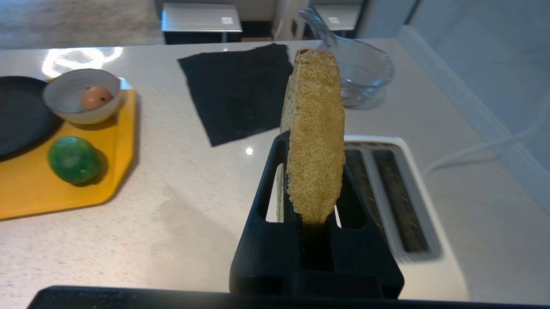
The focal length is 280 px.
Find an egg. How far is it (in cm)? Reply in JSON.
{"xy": [96, 97], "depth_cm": 48.7}
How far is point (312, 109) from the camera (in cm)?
9.2
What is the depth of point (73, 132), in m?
0.49
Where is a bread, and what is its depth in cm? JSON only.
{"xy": [312, 118], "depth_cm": 9.1}
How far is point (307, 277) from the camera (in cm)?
6.4
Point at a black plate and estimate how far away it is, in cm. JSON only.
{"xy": [29, 122], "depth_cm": 47.6}
